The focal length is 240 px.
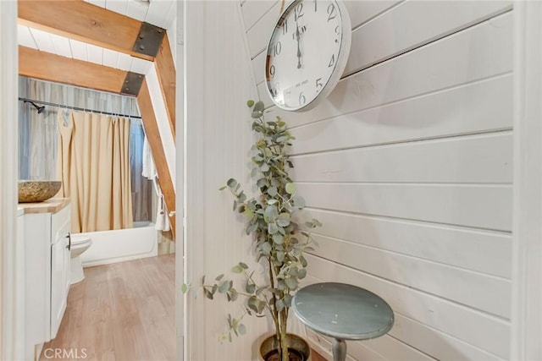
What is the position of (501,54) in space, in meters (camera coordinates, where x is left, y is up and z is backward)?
(-0.46, 0.25, -0.48)

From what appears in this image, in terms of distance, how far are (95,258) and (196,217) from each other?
107 inches

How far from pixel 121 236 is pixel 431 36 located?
3581mm

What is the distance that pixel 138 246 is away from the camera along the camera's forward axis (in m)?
3.21

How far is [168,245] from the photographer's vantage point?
3.46m

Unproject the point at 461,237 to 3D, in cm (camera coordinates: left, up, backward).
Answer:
(-45, -14, -56)

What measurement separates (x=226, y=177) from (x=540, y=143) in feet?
3.20

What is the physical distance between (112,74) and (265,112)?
2.31 meters

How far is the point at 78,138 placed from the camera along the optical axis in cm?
313

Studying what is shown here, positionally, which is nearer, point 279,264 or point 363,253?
point 363,253

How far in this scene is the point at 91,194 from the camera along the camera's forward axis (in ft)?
10.5

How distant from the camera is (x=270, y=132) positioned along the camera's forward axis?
3.45 ft

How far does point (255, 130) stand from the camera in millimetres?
1101

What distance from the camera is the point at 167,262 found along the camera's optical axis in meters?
3.11

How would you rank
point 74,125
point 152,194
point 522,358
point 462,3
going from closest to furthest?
point 522,358, point 462,3, point 74,125, point 152,194

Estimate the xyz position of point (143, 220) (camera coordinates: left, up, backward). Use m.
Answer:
(1.96, -0.61, -3.70)

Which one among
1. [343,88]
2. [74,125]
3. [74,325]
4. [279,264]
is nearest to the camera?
[343,88]

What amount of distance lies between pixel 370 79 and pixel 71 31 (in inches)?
74.5

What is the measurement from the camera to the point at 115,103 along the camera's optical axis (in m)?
3.46

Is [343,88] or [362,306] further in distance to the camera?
[343,88]

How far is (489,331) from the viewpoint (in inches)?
21.1

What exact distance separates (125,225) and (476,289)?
3.82 metres

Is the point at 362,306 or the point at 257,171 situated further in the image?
the point at 257,171
